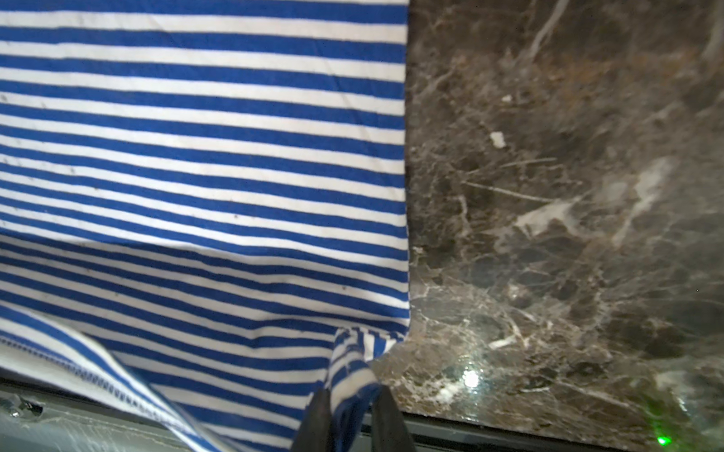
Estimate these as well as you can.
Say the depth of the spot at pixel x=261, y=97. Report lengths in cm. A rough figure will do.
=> 11 cm
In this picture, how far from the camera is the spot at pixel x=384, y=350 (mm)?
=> 133 mm
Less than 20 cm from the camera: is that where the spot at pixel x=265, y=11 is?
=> Yes
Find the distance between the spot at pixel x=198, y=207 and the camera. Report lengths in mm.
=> 128 mm
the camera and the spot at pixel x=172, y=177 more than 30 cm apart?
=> No
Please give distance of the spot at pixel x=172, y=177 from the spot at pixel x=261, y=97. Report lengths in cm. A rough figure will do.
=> 5 cm
